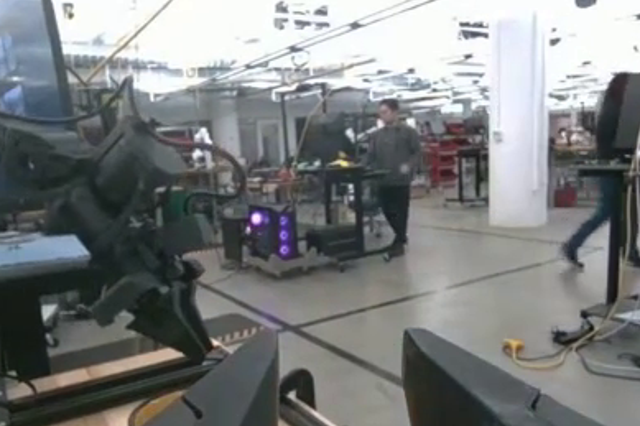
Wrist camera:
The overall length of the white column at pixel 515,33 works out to 2.23 metres.
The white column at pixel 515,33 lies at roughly 5.58 metres from the camera.
